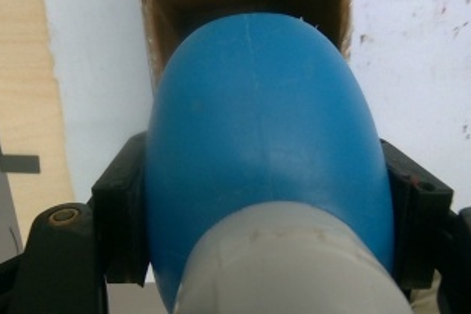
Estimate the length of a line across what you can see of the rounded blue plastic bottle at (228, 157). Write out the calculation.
True span ≈ 5.9 cm
Opposite edges: (147, 173), (373, 130)
Span in pixels = √((373 - 147)² + (173 - 130)²) = 230 px
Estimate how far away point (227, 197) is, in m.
0.071
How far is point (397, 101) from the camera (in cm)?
34.2
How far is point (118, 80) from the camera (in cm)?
34.0
